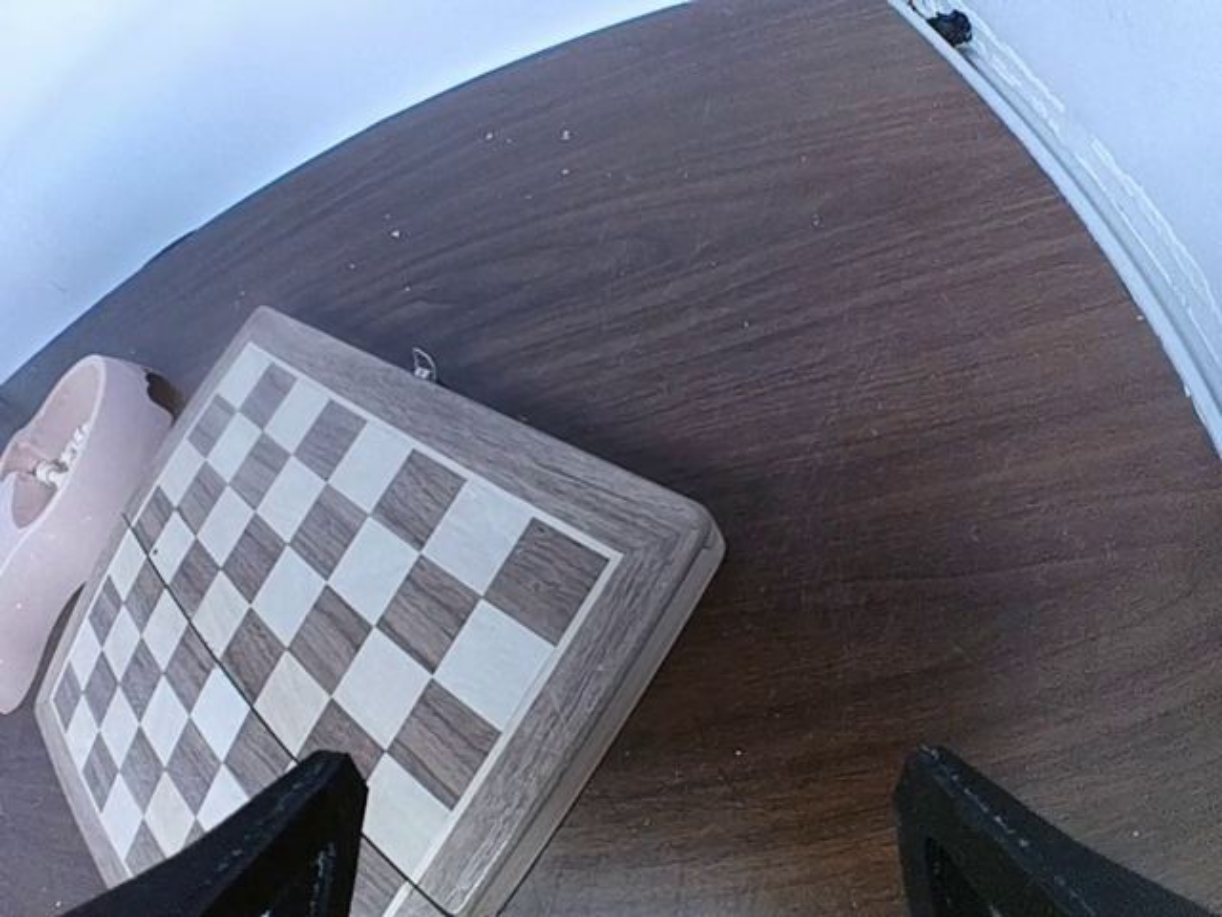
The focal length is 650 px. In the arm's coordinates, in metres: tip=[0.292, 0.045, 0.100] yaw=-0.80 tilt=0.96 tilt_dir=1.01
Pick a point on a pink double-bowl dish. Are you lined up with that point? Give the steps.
Pink double-bowl dish: pixel (73, 467)
Spot straight below the gripper: (734, 790)
Error right in the picture ≈ -0.353 m
Error up in the picture ≈ 0.139 m
Picture right, in the arm's axes = (cos(yaw), sin(yaw)) = (cos(-0.80), sin(-0.80)) = (0.697, -0.717)
Picture up, in the arm's axes = (-sin(yaw), cos(yaw)) = (0.717, 0.697)
Move = error right · picture right + error up · picture up = -0.353 · (0.697, -0.717) + 0.139 · (0.717, 0.697) = (-0.146, 0.350) m
New position = tip + move = (0.292, 0.045) + (-0.146, 0.350) = (0.146, 0.395) m
Distance to move = √((-0.146)² + 0.350²) = 0.379 m
Lined up (within 0.02 m)? 0.379 ≥ 0.02, so no
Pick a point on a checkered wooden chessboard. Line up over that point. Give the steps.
Checkered wooden chessboard: pixel (319, 583)
Spot straight below the gripper: (734, 790)
Error right in the picture ≈ -0.142 m
Error up in the picture ≈ 0.069 m
Picture right, in the arm's axes = (cos(yaw), sin(yaw)) = (cos(-0.80), sin(-0.80)) = (0.697, -0.717)
Picture up, in the arm's axes = (-sin(yaw), cos(yaw)) = (0.717, 0.697)
Move = error right · picture right + error up · picture up = -0.142 · (0.697, -0.717) + 0.069 · (0.717, 0.697) = (-0.050, 0.150) m
New position = tip + move = (0.292, 0.045) + (-0.050, 0.150) = (0.242, 0.195) m
Distance to move = √((-0.050)² + 0.150²) = 0.158 m
Lined up before moving (within 0.02 m)? 0.158 ≥ 0.02, so no
